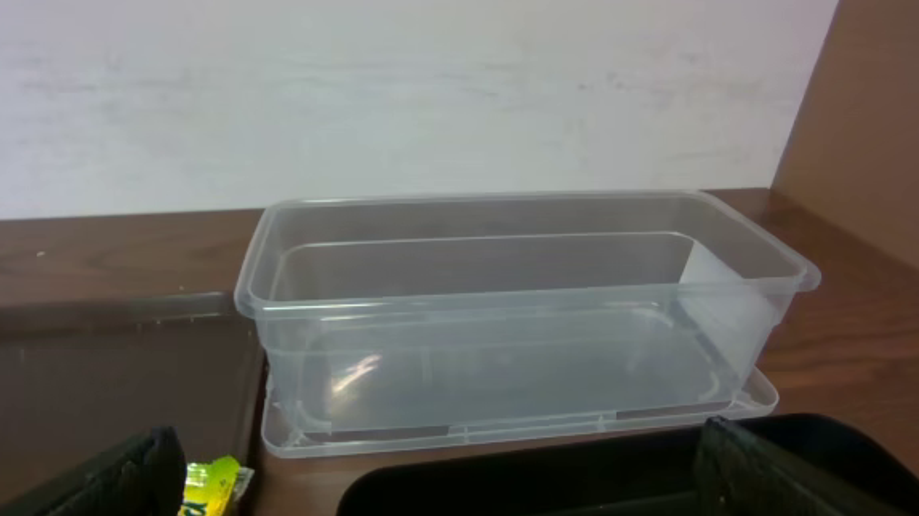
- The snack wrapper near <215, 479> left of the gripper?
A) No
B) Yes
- B)
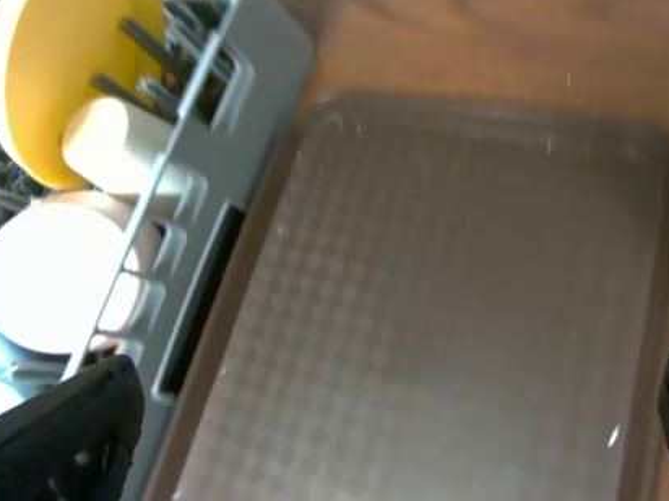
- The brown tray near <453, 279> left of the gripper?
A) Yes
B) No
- B)
